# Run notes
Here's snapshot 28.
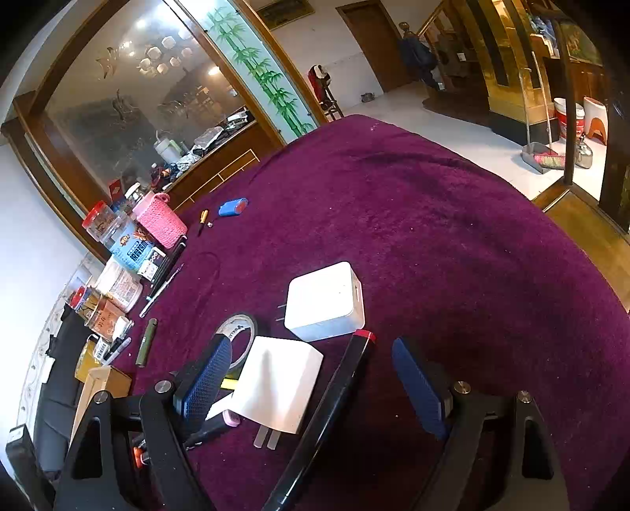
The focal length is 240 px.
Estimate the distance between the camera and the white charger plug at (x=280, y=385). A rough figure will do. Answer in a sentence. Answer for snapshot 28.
It's roughly 5 in from the lens.
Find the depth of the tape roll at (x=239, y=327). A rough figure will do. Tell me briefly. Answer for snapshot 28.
Somewhere near 8 in.
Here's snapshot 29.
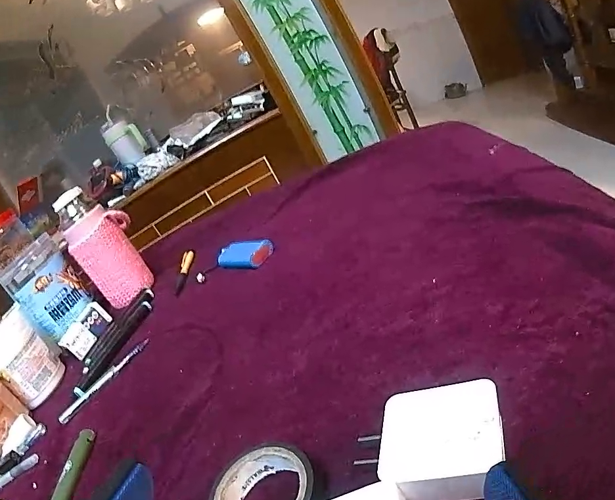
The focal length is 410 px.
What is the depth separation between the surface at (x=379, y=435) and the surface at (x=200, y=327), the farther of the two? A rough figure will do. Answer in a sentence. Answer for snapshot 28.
Depth difference is 6 in.
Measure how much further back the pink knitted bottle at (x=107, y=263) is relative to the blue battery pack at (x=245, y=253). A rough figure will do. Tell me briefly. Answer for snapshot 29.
Looks like 3 in.
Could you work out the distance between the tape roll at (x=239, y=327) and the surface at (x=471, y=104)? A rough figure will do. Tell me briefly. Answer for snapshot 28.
~107 in
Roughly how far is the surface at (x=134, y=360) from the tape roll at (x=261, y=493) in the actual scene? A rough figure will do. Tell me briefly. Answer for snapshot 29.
roughly 10 in
